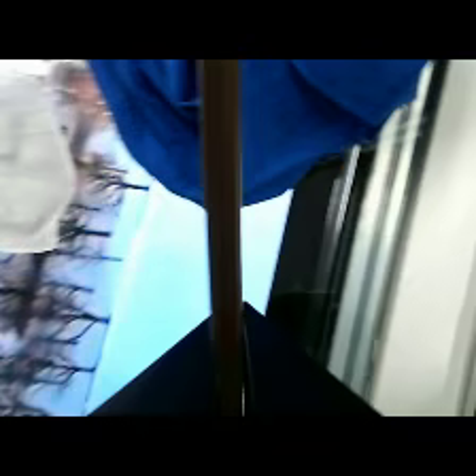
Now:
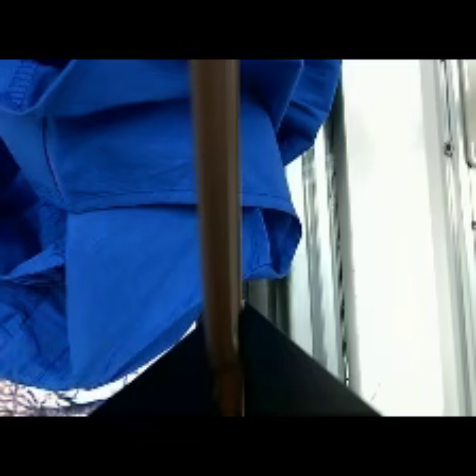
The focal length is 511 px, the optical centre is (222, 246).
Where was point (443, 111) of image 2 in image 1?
out of view
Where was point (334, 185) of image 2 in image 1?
[421, 114]
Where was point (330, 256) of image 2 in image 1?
[404, 168]
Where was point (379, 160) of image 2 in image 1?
[462, 103]
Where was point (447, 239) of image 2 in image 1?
out of view
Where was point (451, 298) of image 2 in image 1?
out of view
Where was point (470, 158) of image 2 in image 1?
out of view
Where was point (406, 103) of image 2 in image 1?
out of view
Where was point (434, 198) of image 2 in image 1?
out of view
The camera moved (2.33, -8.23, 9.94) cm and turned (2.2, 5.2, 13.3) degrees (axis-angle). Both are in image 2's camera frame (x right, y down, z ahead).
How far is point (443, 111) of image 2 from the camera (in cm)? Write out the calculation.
In image 1: out of view, so can't triangulate
Estimated depth ≈ 35.2 cm
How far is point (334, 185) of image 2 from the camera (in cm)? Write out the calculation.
In image 1: (421, 114)
Lens distortion: small
Without the rotation = (421, 114) rotated by (-2.2, -5.2, -13.3) degrees = (336, 103)
Parallax in y = 103 - 185 = -82 px
Pixels from centre = 103 - 246 = -143 px
Depth = (focal length * move down - pixels from centre * move ahead) / parallax = (511 * (-8.23) - (-143) * 9.94) / (-82) = (-4205.53 - (-1421.42)) / (-82) = -2784.11 / (-82) = 34.0 cm
